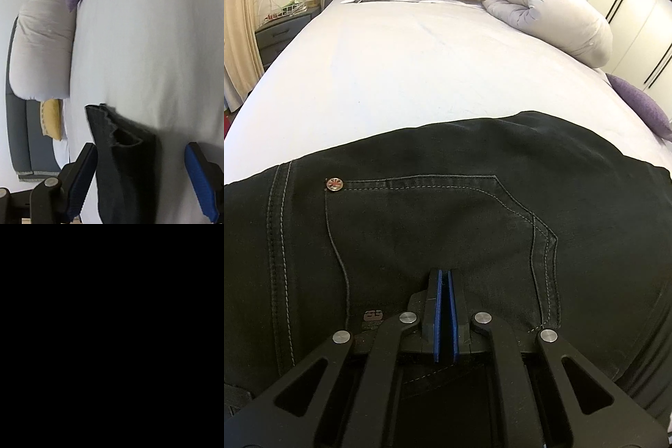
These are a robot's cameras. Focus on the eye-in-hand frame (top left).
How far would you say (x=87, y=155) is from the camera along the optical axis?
108 millimetres

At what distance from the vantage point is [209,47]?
0.100 metres

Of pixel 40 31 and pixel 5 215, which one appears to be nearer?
pixel 5 215

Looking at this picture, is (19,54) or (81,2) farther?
(19,54)

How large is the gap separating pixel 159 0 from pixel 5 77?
7.167 ft

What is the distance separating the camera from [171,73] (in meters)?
0.139

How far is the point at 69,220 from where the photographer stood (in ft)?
0.226

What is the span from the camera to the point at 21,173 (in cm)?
193.0

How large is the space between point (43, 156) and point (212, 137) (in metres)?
2.091

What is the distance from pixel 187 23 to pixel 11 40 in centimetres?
225.4

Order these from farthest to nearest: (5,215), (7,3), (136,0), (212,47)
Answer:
1. (7,3)
2. (136,0)
3. (212,47)
4. (5,215)

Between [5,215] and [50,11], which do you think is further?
[50,11]

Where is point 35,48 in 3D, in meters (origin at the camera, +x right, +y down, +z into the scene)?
(-0.428, -0.335, 0.929)

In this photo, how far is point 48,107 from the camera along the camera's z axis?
5.138 ft

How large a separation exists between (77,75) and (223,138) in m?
0.682

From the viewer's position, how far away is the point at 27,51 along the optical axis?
3.048 feet

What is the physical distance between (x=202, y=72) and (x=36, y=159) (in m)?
2.137

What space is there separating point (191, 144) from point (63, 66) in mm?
984

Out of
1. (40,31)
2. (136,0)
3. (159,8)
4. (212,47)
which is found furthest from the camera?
(40,31)

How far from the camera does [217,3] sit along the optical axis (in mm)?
87

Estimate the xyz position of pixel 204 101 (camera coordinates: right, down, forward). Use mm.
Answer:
(59, -6, 109)

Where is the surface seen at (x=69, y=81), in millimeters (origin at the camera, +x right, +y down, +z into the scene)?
(-246, -170, 1058)

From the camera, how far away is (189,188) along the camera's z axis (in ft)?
0.404
